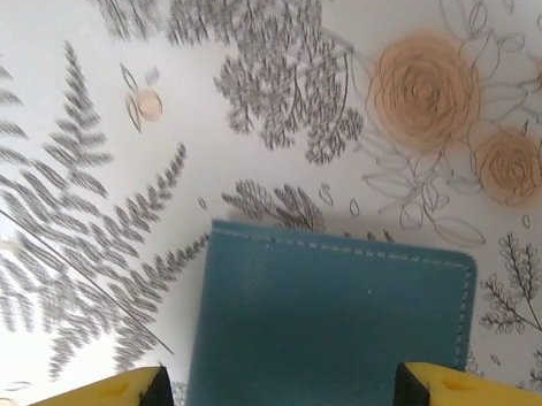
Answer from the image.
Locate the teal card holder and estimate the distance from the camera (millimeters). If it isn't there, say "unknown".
(328,342), 118 mm
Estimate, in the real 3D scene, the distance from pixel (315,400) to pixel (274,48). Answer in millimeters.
106 mm
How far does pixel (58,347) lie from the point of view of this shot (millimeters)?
131 mm
